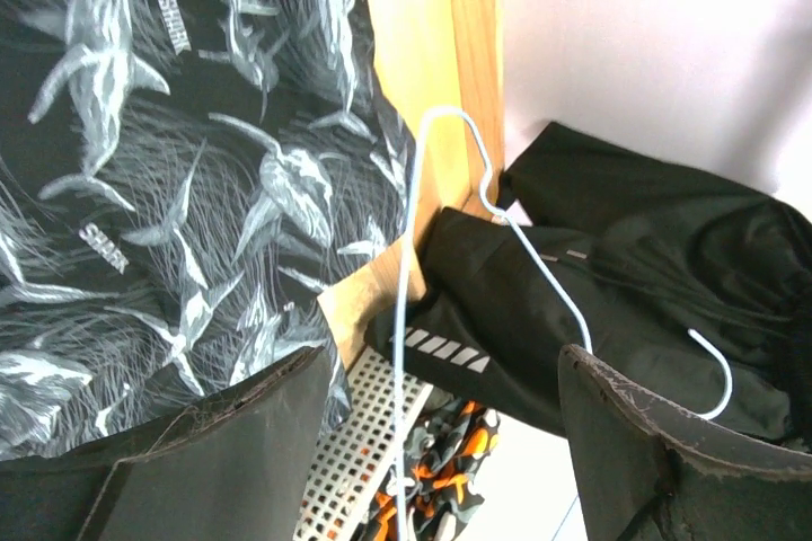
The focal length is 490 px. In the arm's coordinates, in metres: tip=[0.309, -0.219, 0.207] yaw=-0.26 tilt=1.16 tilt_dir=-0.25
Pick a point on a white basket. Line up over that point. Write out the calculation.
White basket: pixel (355, 455)
Spot straight below the gripper: (32, 201)
Offset right in the image: about 0.056 m
Offset up in the image: about -0.322 m
Image right, in the arm's axes = (cos(yaw), sin(yaw)) = (cos(-0.26), sin(-0.26)) = (0.966, -0.257)
Image up, in the arm's axes = (-sin(yaw), cos(yaw)) = (0.257, 0.966)
Move = offset right * image right + offset up * image up = 0.056 * (0.966, -0.257) + (-0.322) * (0.257, 0.966) = (-0.029, -0.325) m
Goal = tip + move = (0.309, -0.219) + (-0.029, -0.325) = (0.280, -0.544) m
Distance to move = sqrt((-0.029)^2 + (-0.325)^2) = 0.326 m
Lined up to begin with (within 0.02 m)? 0.326 >= 0.02, so no
